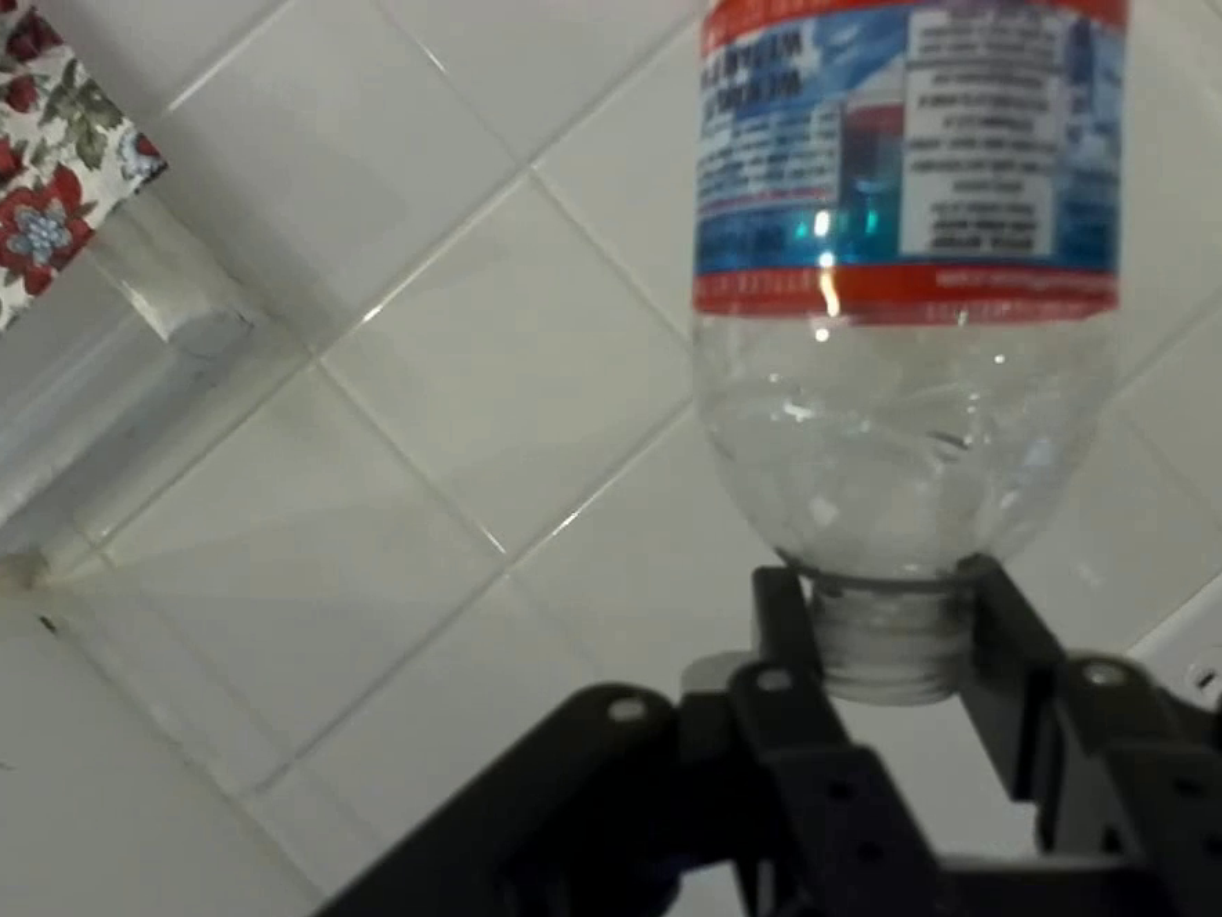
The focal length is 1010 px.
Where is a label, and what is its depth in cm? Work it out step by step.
Location: (910, 122)
Endpoints: (700, 161), (1119, 161)
Span in the image = 1119 - 700 = 419 px
True span ~ 5.8 cm
Distance = focal length * true span / span in the image = 1010 * 5.8 / 419 = 14.0 cm
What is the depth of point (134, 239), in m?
0.350
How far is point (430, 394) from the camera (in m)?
0.387
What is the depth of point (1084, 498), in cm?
39.0
